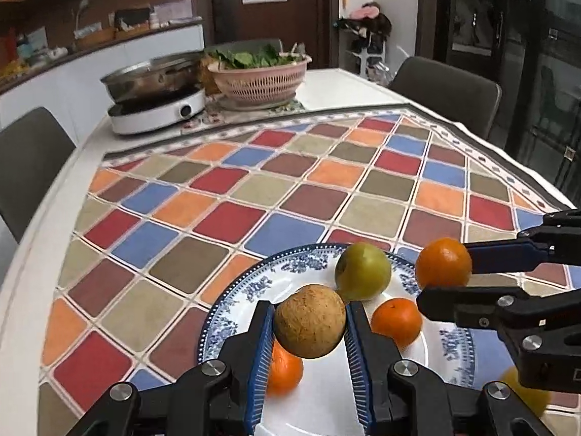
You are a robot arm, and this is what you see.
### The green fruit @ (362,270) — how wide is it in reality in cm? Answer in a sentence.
The physical width of the green fruit @ (362,270) comes out to 4.9 centimetres.

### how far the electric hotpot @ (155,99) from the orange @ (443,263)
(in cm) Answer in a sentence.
Measured in 3D, the distance from the electric hotpot @ (155,99) to the orange @ (443,263) is 66.9 centimetres.

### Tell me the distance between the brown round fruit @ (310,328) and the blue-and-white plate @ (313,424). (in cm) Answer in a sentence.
Going straight from the brown round fruit @ (310,328) to the blue-and-white plate @ (313,424) covers 12.8 centimetres.

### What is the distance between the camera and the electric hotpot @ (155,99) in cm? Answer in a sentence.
The distance from the camera to the electric hotpot @ (155,99) is 58.2 centimetres.

